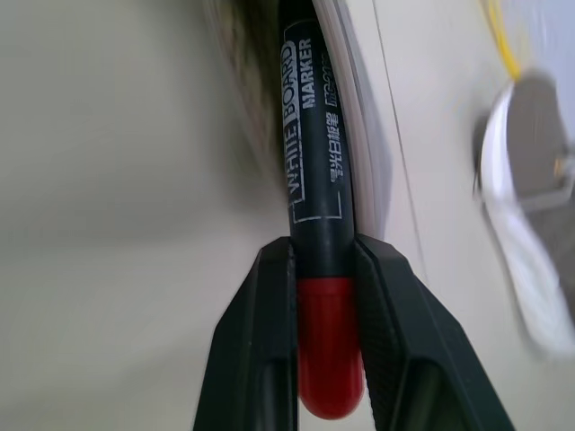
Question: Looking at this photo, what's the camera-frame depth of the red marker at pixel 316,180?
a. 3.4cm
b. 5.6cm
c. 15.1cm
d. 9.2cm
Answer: d.

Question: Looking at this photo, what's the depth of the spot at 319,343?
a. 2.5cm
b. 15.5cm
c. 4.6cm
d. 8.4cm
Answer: d.

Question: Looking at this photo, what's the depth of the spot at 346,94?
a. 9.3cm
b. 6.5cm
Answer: a.

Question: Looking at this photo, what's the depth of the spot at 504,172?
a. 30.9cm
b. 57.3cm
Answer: a.

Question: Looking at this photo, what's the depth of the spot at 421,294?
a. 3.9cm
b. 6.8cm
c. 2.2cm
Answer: b.

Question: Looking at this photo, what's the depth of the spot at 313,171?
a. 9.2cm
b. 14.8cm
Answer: a.

